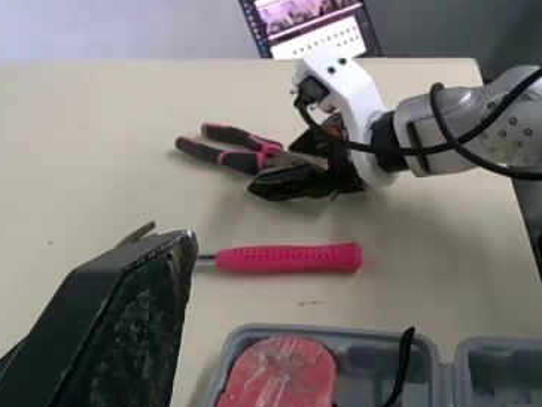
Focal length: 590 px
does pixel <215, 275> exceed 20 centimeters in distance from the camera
yes
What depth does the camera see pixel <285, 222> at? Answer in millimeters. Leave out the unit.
448
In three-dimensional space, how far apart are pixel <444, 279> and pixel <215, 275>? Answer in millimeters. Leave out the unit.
153
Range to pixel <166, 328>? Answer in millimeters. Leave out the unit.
89
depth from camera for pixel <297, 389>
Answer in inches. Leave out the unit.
11.8
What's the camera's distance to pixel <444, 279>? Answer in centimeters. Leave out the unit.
37.5
